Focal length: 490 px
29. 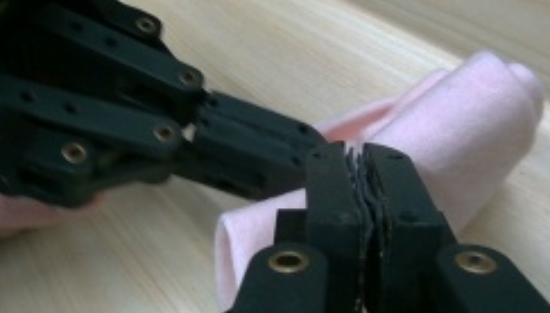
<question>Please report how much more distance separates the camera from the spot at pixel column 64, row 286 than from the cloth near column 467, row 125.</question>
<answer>0.102 metres</answer>
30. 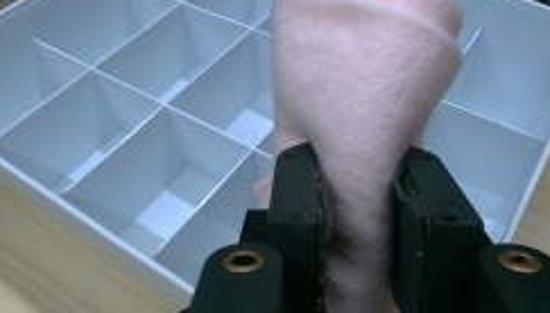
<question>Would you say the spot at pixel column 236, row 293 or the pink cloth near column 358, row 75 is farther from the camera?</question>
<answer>the pink cloth near column 358, row 75</answer>
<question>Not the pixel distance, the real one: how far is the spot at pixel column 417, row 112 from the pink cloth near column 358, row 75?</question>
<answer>0.013 metres</answer>
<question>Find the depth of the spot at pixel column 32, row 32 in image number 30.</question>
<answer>0.324 metres</answer>
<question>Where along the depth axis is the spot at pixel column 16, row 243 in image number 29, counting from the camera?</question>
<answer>0.209 metres</answer>
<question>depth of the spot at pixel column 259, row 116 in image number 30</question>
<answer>0.343 metres</answer>
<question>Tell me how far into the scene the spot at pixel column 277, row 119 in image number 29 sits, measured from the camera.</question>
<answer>0.145 metres</answer>
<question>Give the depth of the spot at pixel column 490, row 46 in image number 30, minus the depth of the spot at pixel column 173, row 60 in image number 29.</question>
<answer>0.153 metres</answer>
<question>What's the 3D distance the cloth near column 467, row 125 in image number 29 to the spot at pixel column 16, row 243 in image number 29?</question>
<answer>0.190 metres</answer>
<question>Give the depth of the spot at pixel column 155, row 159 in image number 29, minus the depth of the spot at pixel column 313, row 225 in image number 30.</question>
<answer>0.057 metres</answer>
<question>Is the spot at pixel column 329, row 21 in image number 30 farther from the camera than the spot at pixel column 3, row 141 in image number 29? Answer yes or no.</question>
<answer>no</answer>
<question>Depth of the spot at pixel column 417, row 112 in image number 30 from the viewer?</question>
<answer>0.088 metres</answer>
